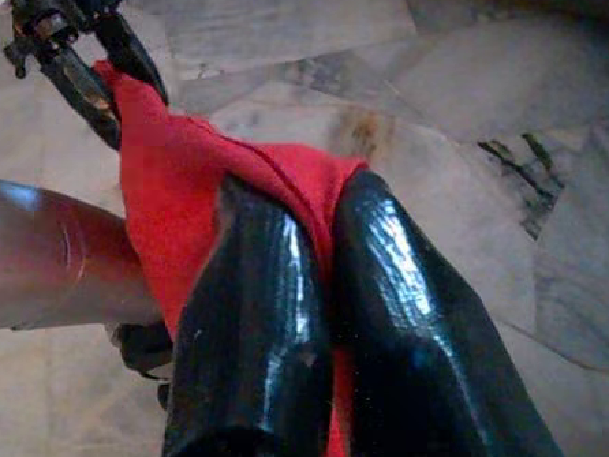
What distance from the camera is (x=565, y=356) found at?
0.841 m

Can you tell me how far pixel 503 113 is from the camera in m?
1.011

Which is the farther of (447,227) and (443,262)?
(447,227)

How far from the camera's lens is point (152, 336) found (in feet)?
1.428

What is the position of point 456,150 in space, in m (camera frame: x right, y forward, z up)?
(0.265, 0.987, 0.138)

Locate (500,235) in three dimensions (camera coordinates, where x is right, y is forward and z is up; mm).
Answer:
(311, 920, -9)

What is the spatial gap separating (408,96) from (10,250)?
88.1 centimetres

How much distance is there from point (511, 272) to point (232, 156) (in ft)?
2.886

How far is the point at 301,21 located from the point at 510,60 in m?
0.426

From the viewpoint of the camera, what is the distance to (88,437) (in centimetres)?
83.0

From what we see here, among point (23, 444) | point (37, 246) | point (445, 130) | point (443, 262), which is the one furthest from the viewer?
point (445, 130)

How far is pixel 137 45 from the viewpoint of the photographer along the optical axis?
1.181ft

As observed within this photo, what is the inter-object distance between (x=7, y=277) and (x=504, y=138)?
0.888 m

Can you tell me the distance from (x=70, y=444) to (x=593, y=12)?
3.657ft

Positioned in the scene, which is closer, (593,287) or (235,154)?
(235,154)

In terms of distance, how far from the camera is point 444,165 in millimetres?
978

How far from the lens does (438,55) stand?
1081 millimetres

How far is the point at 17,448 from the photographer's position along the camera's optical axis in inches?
32.74

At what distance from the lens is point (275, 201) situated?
0.236 ft

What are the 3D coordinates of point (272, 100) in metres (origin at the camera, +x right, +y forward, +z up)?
(-0.063, 1.073, 0.253)

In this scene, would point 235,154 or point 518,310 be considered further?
point 518,310

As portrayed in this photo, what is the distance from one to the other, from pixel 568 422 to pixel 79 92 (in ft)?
2.510

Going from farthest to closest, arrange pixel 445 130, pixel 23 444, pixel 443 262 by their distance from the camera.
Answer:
pixel 445 130 → pixel 23 444 → pixel 443 262
